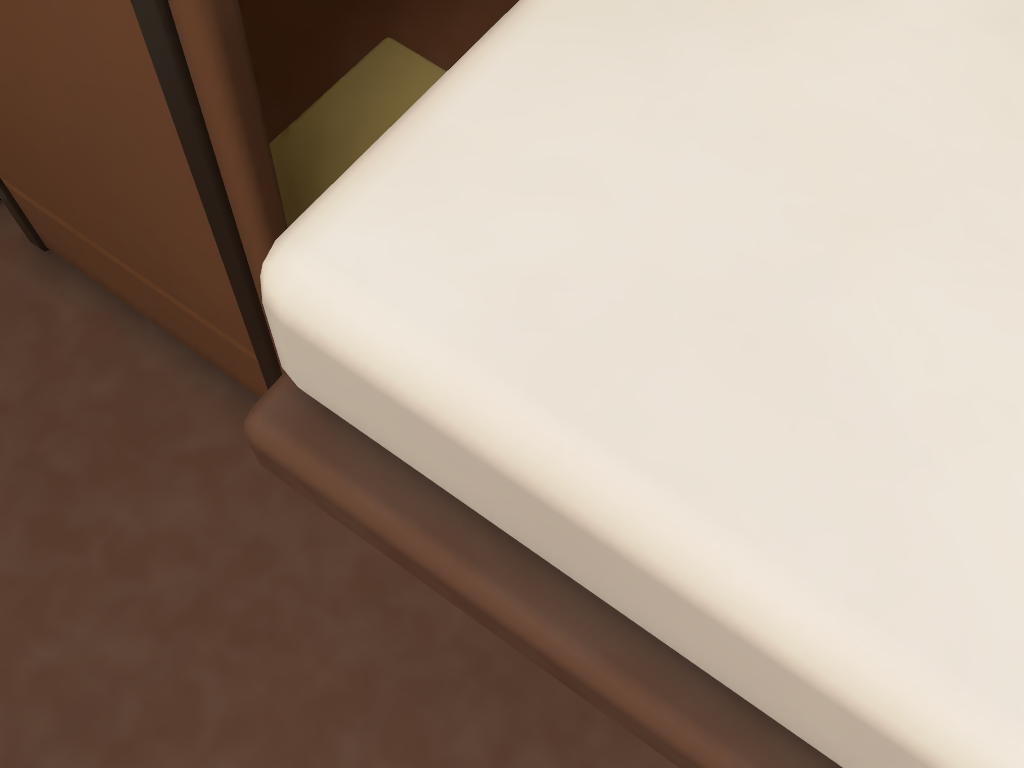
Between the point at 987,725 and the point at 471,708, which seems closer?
the point at 987,725

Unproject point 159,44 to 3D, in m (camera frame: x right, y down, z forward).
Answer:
(-0.196, -0.189, 0.491)

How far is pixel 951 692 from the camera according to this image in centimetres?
21.8

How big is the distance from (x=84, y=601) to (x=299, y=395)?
70.5 cm

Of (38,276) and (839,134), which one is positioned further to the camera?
(38,276)

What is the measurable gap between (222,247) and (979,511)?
0.578 m

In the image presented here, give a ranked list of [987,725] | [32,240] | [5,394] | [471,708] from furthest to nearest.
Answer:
[32,240] > [5,394] > [471,708] > [987,725]

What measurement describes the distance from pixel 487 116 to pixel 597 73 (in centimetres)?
4.2

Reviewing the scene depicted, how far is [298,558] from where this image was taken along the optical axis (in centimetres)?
92.9

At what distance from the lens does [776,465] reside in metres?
0.238

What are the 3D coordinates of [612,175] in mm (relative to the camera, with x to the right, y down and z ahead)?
(31, -65, 275)

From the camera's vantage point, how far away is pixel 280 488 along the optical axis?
0.959 meters

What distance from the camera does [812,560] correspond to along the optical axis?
22.8cm

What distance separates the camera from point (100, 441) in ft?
3.151

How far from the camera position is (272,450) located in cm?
31.3

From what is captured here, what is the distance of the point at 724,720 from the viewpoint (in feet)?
0.938

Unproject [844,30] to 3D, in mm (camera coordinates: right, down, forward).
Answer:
(118, -126, 313)

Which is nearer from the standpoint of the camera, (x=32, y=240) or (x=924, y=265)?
(x=924, y=265)

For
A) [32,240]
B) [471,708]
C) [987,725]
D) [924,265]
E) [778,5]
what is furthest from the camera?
[32,240]

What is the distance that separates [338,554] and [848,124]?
2.476 ft

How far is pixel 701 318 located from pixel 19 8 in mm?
544

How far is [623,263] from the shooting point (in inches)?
10.28

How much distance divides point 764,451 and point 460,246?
0.104m
